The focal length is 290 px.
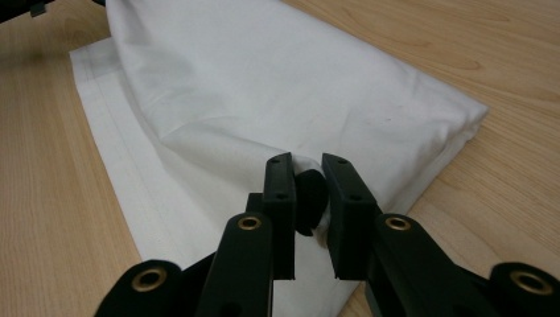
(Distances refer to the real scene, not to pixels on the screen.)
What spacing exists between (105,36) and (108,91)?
0.12 metres

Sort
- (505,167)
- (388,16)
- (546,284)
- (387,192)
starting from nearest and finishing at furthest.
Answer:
(546,284) → (387,192) → (505,167) → (388,16)

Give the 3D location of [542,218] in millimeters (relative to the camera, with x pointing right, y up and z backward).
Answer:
(124, -29, -134)

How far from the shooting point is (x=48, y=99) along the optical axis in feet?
0.90

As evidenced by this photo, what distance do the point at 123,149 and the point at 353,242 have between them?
0.20m

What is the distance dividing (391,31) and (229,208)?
202 millimetres

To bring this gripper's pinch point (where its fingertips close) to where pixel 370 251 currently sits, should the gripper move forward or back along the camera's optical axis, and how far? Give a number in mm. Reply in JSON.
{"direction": "back", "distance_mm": 38}

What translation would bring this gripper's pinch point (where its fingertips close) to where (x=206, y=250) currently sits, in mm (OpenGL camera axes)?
(-47, -41, -37)

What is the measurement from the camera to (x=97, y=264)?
0.523 feet

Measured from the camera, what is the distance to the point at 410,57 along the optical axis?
21.8 centimetres

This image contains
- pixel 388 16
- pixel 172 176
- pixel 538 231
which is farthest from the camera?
pixel 388 16

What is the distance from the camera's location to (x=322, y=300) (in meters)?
0.13

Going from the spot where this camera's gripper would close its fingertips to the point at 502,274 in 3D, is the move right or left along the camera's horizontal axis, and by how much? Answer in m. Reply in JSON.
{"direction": "right", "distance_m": 0.034}

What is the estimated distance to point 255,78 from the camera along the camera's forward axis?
20.0 centimetres

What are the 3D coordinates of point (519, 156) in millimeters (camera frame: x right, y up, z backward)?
(130, 1, -155)

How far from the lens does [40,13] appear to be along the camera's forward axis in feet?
1.37

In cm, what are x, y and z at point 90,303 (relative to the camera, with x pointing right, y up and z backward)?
(-9.7, -7.5, -14.7)

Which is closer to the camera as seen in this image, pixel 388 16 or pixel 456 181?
pixel 456 181

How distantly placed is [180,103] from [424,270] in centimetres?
18.8

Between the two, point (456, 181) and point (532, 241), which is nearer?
point (532, 241)

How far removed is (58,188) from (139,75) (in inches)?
3.88

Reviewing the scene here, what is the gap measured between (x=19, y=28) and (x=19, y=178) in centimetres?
32.5

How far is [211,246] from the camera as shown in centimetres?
15.0

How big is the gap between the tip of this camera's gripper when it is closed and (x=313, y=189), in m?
0.02

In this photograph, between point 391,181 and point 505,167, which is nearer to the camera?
point 391,181

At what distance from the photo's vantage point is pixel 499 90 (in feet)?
0.60

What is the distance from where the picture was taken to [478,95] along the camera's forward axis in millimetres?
185
